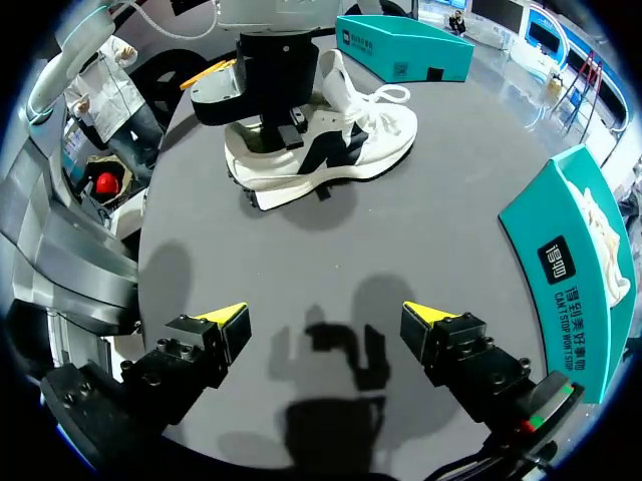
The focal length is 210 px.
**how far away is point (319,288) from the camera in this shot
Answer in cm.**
24.3 cm.

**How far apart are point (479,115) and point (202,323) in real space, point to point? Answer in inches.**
23.5 in.

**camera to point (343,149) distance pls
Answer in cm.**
25.1 cm.

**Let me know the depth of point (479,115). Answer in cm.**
35.4 cm.

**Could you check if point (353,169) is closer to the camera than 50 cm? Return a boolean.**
True

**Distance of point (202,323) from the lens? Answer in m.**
0.072 m.

